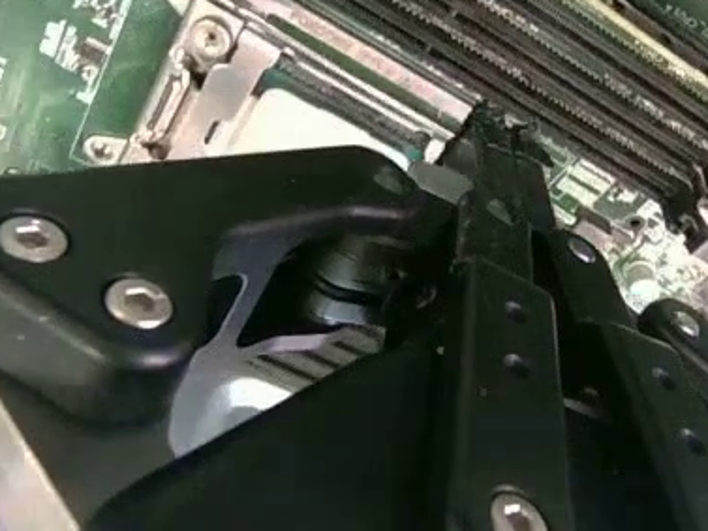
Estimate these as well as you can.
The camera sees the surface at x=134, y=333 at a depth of 7.2 centimeters.
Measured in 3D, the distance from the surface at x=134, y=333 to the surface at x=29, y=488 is 1.6 centimeters.
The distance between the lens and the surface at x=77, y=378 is 7.1 centimeters.
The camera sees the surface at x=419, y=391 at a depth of 8.3 centimeters.
